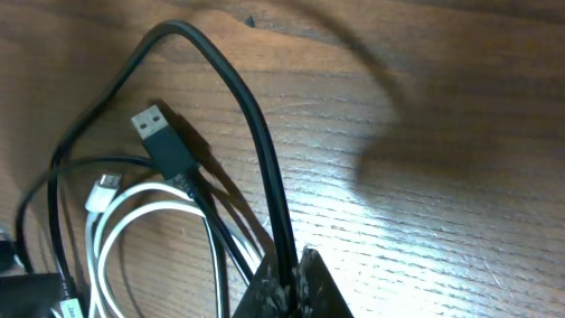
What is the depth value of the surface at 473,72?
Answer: 10.7 cm
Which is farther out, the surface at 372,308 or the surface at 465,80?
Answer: the surface at 372,308
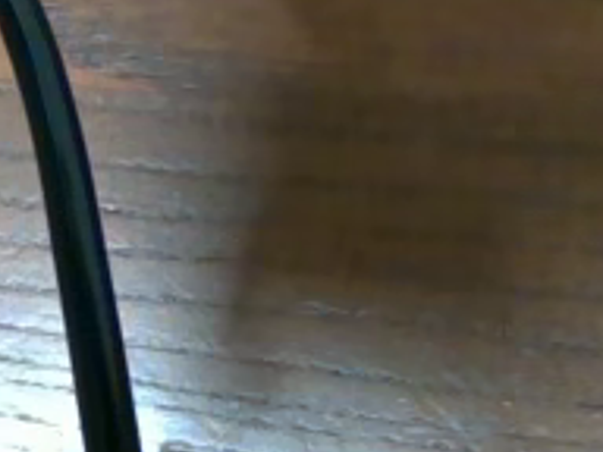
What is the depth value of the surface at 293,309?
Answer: 12.9 cm
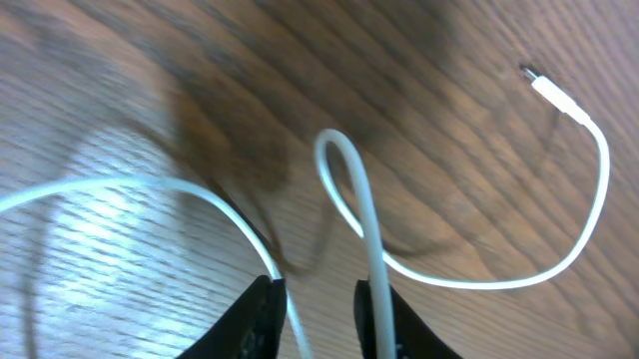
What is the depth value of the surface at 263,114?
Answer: 11.5 cm
